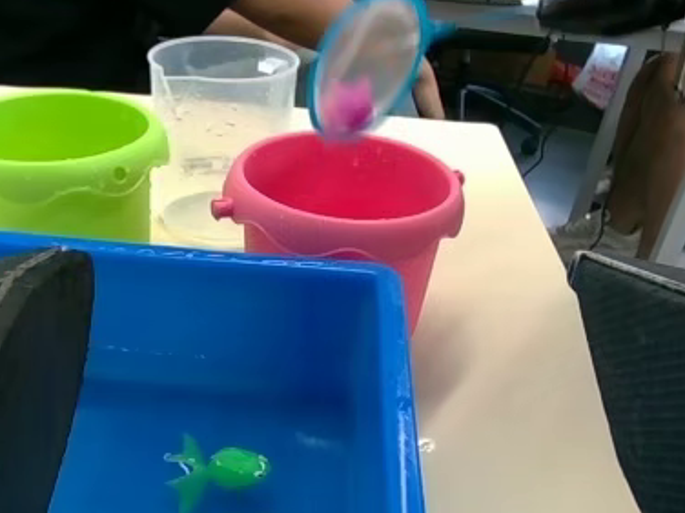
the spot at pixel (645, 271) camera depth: 0.085 m.
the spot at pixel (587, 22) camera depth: 0.373 m.
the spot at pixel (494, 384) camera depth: 0.367 m.
